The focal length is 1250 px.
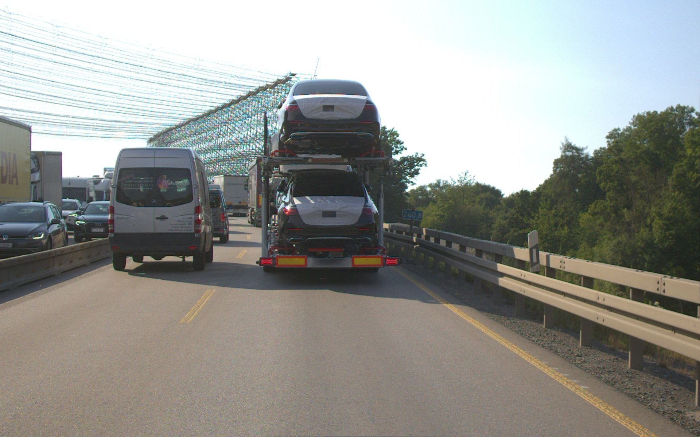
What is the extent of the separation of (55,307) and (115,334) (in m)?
3.65

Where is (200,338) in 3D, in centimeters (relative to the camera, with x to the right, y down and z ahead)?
(-164, 138, 1392)

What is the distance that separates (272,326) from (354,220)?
6746 millimetres

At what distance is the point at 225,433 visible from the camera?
27.2ft

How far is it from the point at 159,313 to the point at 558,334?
17.5 ft

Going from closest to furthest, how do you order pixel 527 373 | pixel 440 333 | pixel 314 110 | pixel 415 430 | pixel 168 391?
pixel 415 430 < pixel 168 391 < pixel 527 373 < pixel 440 333 < pixel 314 110

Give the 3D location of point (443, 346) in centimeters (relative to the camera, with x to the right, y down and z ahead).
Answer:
(103, 142, 1350)

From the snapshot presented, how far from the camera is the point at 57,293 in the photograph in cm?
2010

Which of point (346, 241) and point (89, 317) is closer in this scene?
point (89, 317)

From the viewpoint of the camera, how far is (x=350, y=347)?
43.5ft

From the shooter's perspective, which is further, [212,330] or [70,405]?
[212,330]

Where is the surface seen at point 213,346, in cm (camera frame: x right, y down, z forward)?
(-142, 139, 1318)

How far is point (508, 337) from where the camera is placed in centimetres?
1435

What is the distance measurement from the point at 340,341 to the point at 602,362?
116 inches

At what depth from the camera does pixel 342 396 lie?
986 centimetres

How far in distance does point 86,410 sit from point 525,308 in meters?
11.6

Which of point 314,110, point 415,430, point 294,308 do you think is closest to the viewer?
point 415,430

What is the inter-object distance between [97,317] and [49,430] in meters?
7.97

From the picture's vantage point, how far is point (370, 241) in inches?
876

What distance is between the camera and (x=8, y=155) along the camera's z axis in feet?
121

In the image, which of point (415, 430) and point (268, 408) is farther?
point (268, 408)

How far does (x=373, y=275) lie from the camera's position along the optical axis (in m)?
25.8

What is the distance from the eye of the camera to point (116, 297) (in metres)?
19.6
